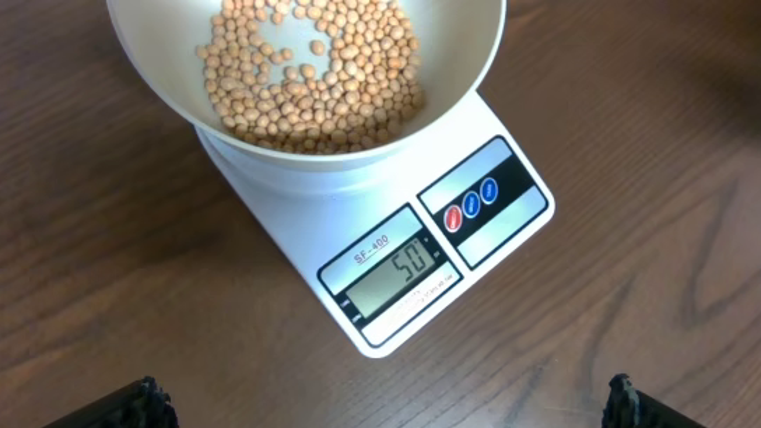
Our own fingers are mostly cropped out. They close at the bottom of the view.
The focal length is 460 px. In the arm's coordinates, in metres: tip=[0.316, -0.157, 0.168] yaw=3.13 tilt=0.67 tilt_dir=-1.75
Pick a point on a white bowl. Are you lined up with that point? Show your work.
White bowl: at (161, 27)
Where the gripper would land if lowered straight down: (350, 369)
Error right in the picture ≈ -0.094 m
Error up in the picture ≈ 0.156 m
Picture right, in the arm's axes = (cos(yaw), sin(yaw)) = (cos(3.13), sin(3.13)) = (-1.000, 0.012)
Picture up, in the arm's axes = (-sin(yaw), cos(yaw)) = (-0.012, -1.000)
Move = error right × picture right + error up × picture up = -0.094 × (-1.000, 0.012) + 0.156 × (-0.012, -1.000) = (0.092, -0.157) m
New position = tip + move = (0.316, -0.157) + (0.092, -0.157) = (0.408, -0.314) m
Length of the move = √(0.092² + (-0.157)²) = 0.182 m
Lined up (within 0.02 m)? 0.182 ≥ 0.02, so no
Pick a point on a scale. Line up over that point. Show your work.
Scale: at (395, 230)
Where the gripper would land if lowered straight down: (350, 369)
Error right in the picture ≈ 0.023 m
Error up in the picture ≈ 0.078 m
Picture right, in the arm's axes = (cos(yaw), sin(yaw)) = (cos(3.13), sin(3.13)) = (-1.000, 0.012)
Picture up, in the arm's axes = (-sin(yaw), cos(yaw)) = (-0.012, -1.000)
Move = error right × picture right + error up × picture up = 0.023 × (-1.000, 0.012) + 0.078 × (-0.012, -1.000) = (-0.024, -0.078) m
New position = tip + move = (0.316, -0.157) + (-0.024, -0.078) = (0.292, -0.235) m
Length of the move = √((-0.024)² + (-0.078)²) = 0.082 m
Already lined up (within 0.02 m)? 0.082 ≥ 0.02, so no
